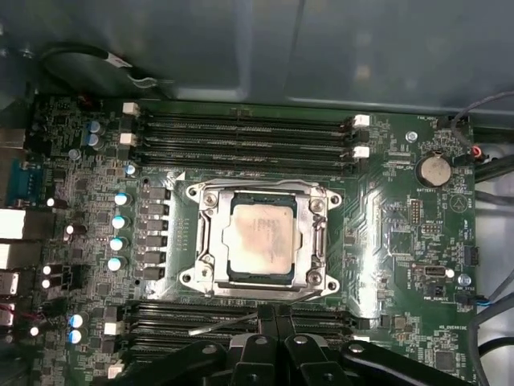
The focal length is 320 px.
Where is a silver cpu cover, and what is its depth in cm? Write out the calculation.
Position in the image: (261, 244)
Edges: (198, 237), (325, 241)
Apparent size = √((325 - 198)² + (241 - 237)²) = 127 px
Physical size ≈ 8.2 cm
Depth = focal length · physical size / apparent size = 320 · 8.2 / 127 = 20.7 cm
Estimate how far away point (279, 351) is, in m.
0.113
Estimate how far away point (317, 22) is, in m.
0.135
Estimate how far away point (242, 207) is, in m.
0.202
